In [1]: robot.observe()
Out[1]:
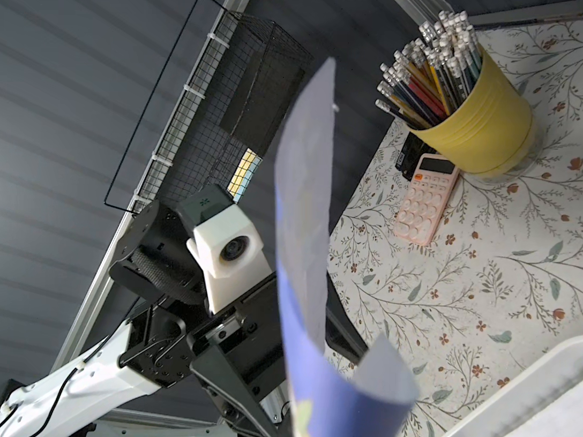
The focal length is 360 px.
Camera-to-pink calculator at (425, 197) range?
0.572 meters
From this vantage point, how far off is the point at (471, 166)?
0.452 meters
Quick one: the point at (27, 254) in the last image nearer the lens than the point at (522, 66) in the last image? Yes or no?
no
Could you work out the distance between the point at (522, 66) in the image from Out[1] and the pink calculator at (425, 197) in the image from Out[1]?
0.227 meters
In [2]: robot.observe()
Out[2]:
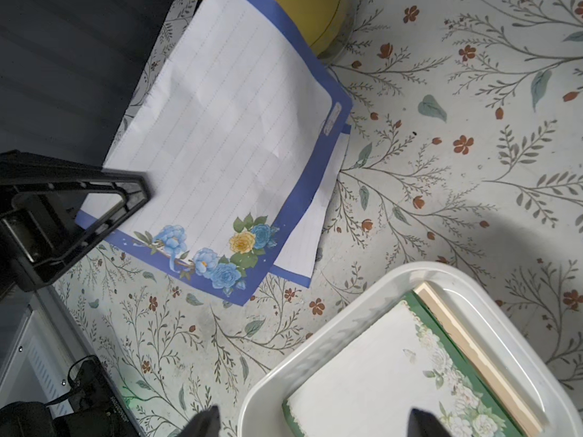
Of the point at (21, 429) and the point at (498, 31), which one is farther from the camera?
the point at (21, 429)
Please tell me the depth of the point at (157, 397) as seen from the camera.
0.477 meters
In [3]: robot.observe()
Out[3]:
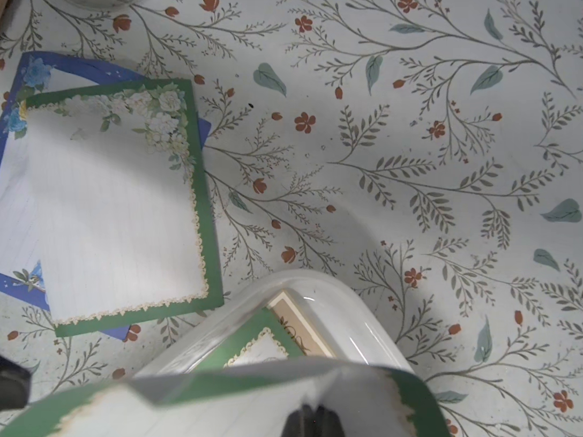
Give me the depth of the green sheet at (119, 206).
0.287 meters
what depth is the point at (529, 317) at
0.263 meters
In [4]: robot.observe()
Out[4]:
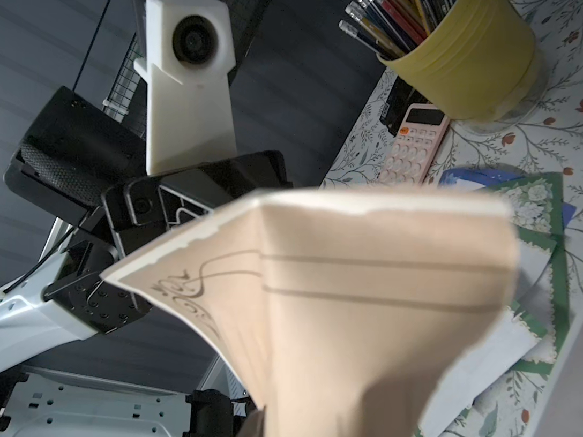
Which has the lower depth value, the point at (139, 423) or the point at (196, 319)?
the point at (196, 319)
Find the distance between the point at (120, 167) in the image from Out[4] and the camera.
0.223 meters
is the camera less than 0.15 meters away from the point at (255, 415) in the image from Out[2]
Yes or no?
no
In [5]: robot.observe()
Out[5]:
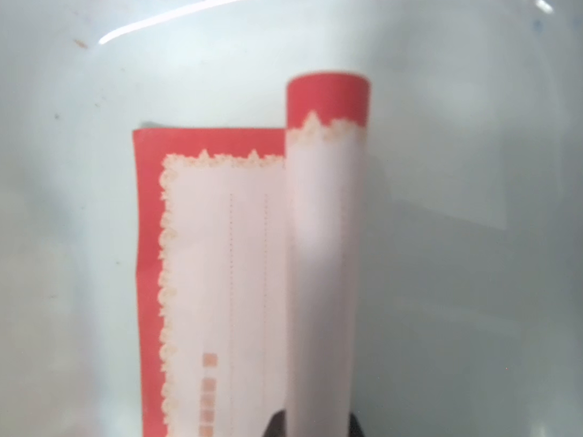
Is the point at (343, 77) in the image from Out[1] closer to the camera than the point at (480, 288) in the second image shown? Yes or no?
no
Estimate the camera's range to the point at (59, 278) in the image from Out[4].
0.270 meters
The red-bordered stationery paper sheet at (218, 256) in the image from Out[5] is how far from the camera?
0.099 meters
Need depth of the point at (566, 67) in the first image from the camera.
0.458 meters
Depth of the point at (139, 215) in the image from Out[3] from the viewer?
0.285 meters
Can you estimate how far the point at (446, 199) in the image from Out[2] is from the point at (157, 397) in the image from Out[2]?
0.421 meters
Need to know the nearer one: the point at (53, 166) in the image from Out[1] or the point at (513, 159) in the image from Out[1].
the point at (513, 159) in the image from Out[1]
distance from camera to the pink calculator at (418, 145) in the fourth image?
0.486 meters
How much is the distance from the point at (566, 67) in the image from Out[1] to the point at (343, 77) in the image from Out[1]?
0.374 meters
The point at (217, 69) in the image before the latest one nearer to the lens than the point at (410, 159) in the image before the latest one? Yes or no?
yes
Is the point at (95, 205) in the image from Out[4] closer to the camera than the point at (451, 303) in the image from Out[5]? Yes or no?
no
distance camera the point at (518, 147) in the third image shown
0.282 meters
